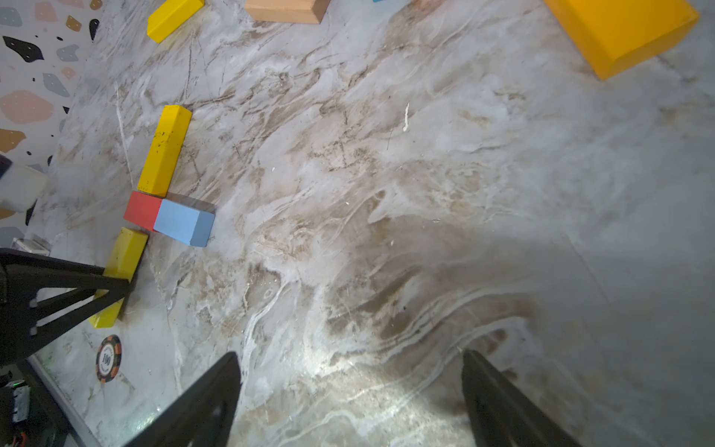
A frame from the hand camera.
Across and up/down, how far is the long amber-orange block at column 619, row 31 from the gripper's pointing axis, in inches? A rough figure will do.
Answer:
You'd move 5 in right and 4 in up.
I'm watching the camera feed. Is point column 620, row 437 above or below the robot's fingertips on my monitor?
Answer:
Point column 620, row 437 appears below the robot's fingertips in the photo.
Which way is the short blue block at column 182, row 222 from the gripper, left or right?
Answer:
Going by the photo, left.
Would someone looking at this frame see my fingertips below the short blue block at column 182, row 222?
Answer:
Yes.
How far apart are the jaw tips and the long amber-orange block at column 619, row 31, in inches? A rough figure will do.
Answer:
Something like 7 in.
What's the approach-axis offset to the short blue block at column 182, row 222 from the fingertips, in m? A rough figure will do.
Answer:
Roughly 0.13 m.
